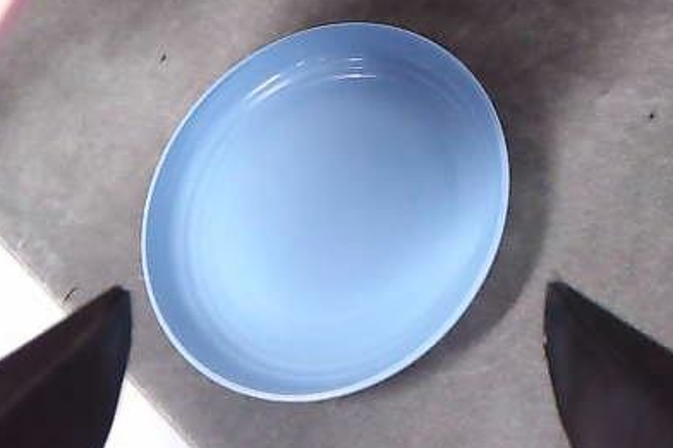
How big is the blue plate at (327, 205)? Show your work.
Physical size: about 19.5 cm
Edges: (183, 355), (467, 71)
Apparent size = sqrt((467 - 183)^2 + (355 - 71)^2) = 402 px
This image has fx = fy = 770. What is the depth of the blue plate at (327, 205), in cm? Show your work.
Distance = focal length * physical size / apparent size = 770 * 19.5 / 402 = 37.4 cm
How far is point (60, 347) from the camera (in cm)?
9.9
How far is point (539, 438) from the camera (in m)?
0.322
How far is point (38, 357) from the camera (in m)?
0.097
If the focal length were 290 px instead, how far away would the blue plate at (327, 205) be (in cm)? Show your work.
Distance = focal length * physical size / apparent size = 290 * 19.5 / 402 = 14.1 cm
